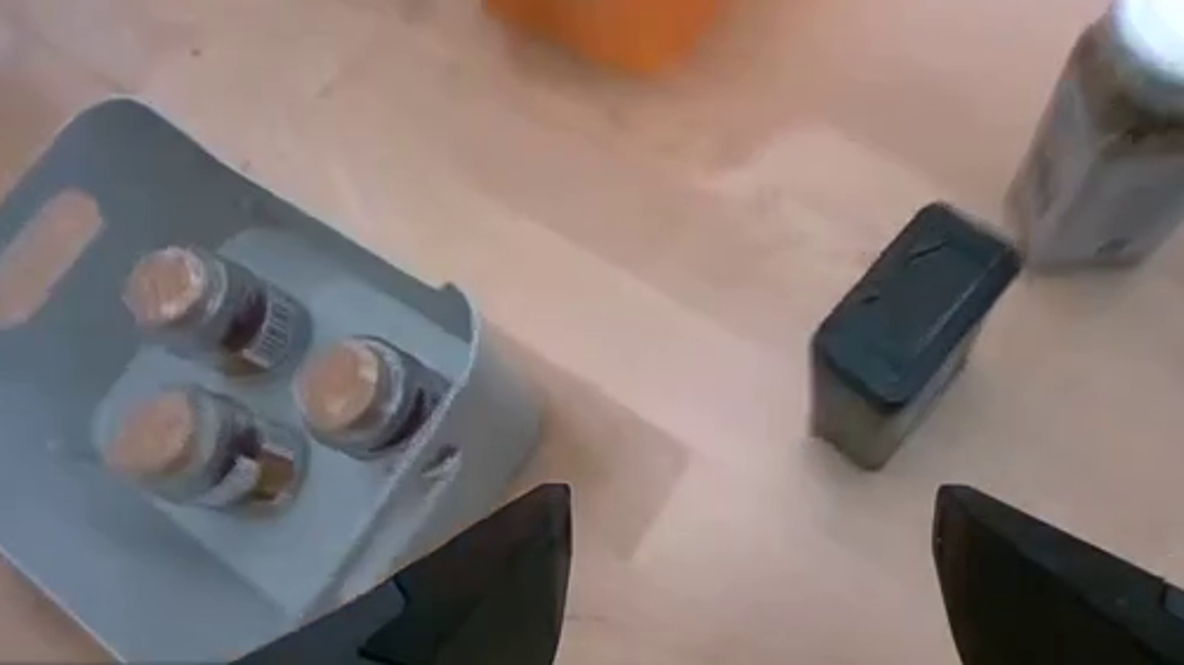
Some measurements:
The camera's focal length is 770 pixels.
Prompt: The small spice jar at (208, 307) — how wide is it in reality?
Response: 3.8 centimetres

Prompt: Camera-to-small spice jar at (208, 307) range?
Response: 26.9 centimetres

